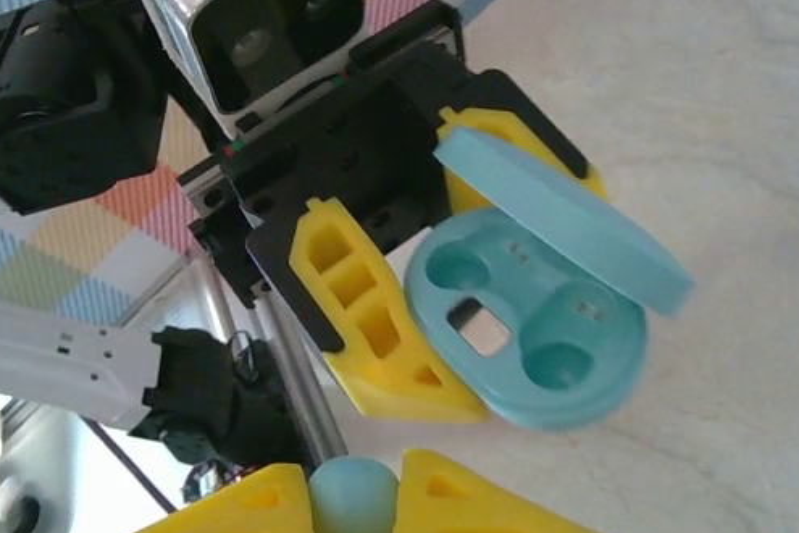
Query: How wide must the gripper open to fit around the teal charging case? (Unit: millimeters) No need to be exact. Spell it out.
Result: fifty-five millimetres
